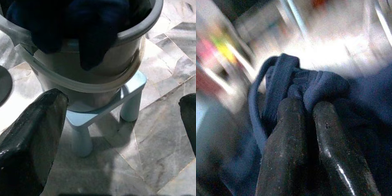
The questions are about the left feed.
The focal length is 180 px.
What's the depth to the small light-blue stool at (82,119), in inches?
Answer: 19.7 inches
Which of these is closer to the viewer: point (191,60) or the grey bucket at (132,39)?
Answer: the grey bucket at (132,39)
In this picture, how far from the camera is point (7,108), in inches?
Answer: 31.9 inches
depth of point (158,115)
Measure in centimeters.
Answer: 81.0 centimeters
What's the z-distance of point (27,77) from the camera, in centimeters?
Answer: 89.0 centimeters
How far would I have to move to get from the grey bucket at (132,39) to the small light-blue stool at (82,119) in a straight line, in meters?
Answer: 0.298 meters
